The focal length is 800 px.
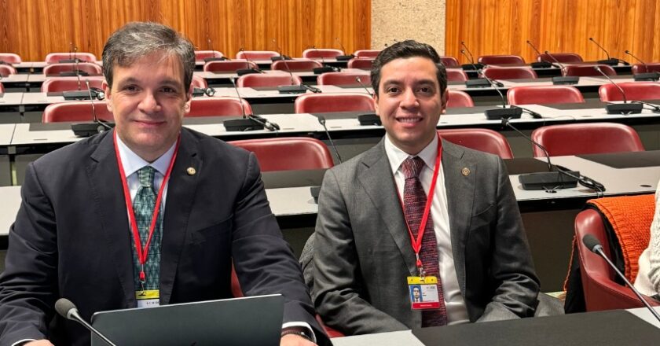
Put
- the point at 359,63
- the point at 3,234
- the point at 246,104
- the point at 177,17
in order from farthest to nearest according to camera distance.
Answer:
the point at 177,17, the point at 359,63, the point at 246,104, the point at 3,234

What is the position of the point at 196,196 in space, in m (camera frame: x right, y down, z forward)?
(-0.34, 0.06, 2.02)

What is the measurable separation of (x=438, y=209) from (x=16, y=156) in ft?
8.92

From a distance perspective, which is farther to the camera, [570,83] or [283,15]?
[283,15]

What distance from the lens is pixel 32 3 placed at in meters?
12.1

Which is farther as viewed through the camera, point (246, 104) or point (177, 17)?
point (177, 17)

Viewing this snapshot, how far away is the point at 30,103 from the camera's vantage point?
5836 mm

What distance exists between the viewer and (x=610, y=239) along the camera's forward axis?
96.2 inches

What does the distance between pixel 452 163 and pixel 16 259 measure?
123cm

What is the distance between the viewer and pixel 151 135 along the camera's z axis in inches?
75.1

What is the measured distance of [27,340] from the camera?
170 cm

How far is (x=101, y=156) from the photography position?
2.01 metres

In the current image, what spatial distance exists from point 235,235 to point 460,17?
12.0 metres

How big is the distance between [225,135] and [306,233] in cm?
143

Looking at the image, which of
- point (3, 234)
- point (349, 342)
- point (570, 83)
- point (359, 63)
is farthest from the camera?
point (359, 63)

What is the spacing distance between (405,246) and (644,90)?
4.87 meters

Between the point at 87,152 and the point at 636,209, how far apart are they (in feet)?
5.32

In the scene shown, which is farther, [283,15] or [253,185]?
[283,15]

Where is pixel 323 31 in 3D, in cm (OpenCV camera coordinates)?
(-11, -238, 1350)

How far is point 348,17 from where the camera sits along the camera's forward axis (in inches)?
534

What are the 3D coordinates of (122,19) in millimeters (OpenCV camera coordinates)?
(-3237, -2393, 12516)

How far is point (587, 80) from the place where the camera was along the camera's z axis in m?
7.89

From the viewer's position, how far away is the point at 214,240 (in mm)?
2016
